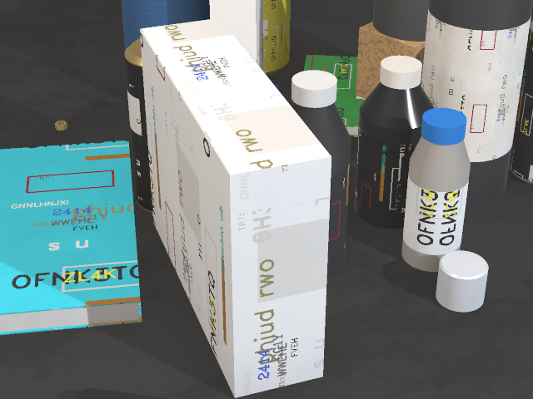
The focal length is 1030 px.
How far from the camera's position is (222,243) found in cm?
59.6

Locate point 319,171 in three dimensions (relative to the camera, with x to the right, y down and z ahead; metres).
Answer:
(0.029, -0.015, 0.571)

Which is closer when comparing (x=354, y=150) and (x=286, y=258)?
(x=286, y=258)

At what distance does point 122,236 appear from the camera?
757 millimetres

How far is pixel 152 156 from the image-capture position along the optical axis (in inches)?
29.75

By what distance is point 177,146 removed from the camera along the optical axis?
666 millimetres

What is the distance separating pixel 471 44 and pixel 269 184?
261mm

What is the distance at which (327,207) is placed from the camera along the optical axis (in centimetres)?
58.6

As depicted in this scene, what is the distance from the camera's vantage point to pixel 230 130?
0.592 m

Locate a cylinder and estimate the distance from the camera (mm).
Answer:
(461, 281), 696 mm

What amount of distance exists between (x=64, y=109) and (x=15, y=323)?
32.2cm

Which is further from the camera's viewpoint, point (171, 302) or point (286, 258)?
point (171, 302)

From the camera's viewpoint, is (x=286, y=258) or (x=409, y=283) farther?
(x=409, y=283)

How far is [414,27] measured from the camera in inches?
35.25

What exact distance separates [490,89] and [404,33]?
0.152 metres

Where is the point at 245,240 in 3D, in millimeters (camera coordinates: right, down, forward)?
(-12, 23, 578)

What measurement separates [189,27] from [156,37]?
1.08 inches

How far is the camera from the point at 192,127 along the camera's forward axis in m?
0.615
